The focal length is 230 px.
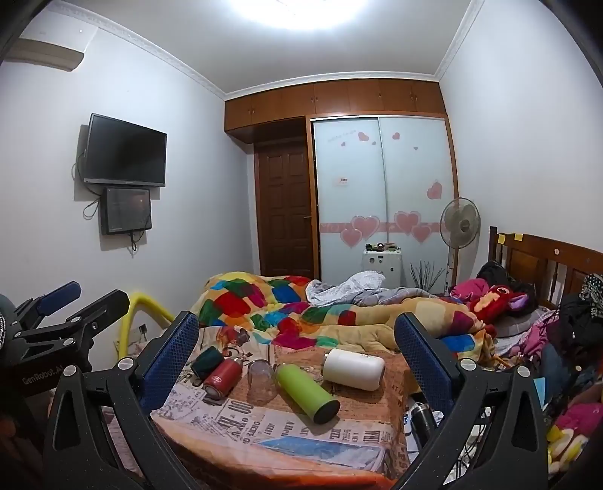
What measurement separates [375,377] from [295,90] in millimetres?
2754

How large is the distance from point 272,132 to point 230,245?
153.8 cm

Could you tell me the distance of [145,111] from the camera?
1.297m

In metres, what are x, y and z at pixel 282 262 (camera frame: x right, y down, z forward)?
(-0.164, 0.189, 3.285)

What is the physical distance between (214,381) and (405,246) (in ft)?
7.256

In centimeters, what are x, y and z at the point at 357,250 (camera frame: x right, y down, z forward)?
(64.9, 1.0, 236.4)

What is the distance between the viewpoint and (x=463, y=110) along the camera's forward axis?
1418 mm

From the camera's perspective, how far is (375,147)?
7.035 feet

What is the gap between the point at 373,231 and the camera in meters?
2.290

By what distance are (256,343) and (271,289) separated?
0.503 meters

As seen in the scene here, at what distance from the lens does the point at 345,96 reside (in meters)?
2.089

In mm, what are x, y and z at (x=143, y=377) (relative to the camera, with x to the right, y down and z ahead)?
(-60, 50, 67)

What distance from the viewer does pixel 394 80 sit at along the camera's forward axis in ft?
6.240

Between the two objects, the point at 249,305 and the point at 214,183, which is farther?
the point at 214,183

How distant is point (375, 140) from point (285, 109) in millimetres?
1052

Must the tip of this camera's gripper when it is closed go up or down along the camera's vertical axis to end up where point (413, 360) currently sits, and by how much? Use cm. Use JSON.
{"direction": "down", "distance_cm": 1.8}

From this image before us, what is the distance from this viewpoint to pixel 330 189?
7.712 ft

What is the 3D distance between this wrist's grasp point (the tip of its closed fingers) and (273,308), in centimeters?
110.5

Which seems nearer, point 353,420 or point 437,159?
point 353,420

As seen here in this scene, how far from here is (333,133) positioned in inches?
88.13

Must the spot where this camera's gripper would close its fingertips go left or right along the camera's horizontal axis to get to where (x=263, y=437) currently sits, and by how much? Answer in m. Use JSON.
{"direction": "left", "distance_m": 0.063}

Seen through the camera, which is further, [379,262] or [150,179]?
[379,262]

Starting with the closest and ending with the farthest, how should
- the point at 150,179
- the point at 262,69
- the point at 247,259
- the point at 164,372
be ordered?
1. the point at 164,372
2. the point at 150,179
3. the point at 262,69
4. the point at 247,259

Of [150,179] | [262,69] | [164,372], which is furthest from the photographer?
[262,69]

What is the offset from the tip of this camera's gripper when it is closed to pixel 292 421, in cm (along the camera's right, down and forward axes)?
(-0.6, 32.5, 26.2)

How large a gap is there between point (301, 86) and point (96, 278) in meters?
2.673

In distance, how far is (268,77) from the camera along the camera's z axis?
210.7cm
